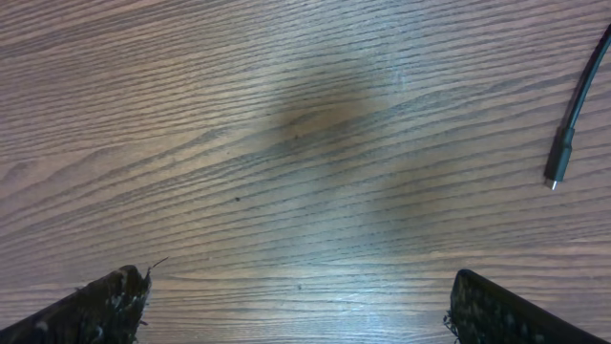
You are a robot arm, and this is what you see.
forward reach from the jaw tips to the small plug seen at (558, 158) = 11.7 cm
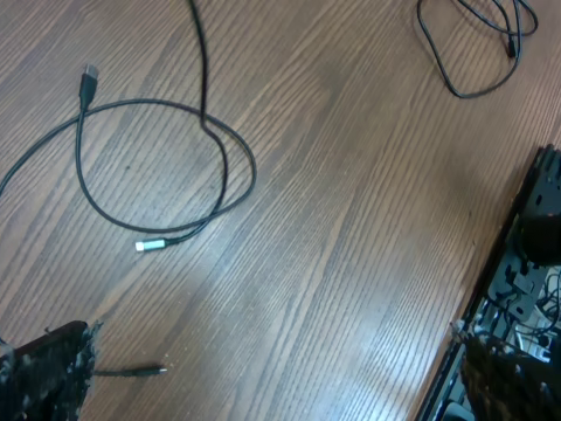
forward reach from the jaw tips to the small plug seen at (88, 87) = 35.3 cm
